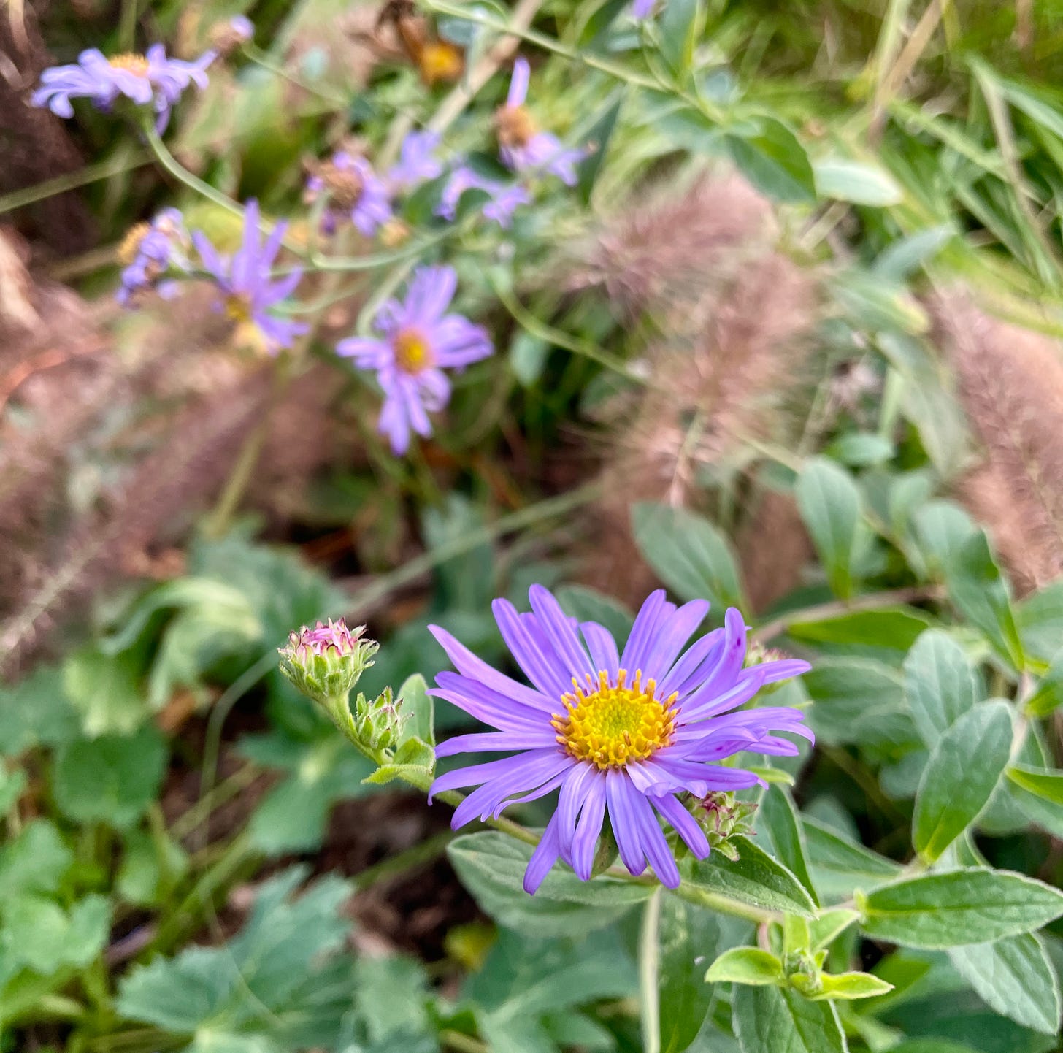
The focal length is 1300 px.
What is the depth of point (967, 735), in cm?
16.2
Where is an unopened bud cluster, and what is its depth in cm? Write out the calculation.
Position in the image: (336, 679)
Edges: (301, 629), (392, 747)
Size in pixels = √((392 − 301)² + (747 − 629)²) = 149 px
Actual size ≈ 1.6 cm
Depth = focal length × actual size ÷ size in pixels = 1300 × 1.6 ÷ 149 = 14.0 cm
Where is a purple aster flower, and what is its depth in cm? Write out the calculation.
Position in the image: (611, 729)
Edges: (436, 751), (796, 710)
Size in pixels = √((796 − 436)² + (751 − 710)²) = 362 px
Actual size ≈ 4.0 cm
Depth = focal length × actual size ÷ size in pixels = 1300 × 4.0 ÷ 362 = 14.4 cm
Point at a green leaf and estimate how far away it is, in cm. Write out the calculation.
Position in the image: (553, 897)
Edges: (451, 861), (621, 913)
Size in pixels = √((621 − 451)² + (913 − 861)²) = 178 px
Actual size ≈ 2.1 cm
Depth = focal length × actual size ÷ size in pixels = 1300 × 2.1 ÷ 178 = 15.3 cm
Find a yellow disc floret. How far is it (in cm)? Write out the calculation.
Position in the image: (615, 720)
Edges: (554, 726), (675, 715)
Size in pixels = √((675 − 554)² + (726 − 715)²) = 121 px
Actual size ≈ 1.4 cm
Depth = focal length × actual size ÷ size in pixels = 1300 × 1.4 ÷ 121 = 15.0 cm
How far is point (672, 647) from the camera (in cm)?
15.1
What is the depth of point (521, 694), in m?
0.150
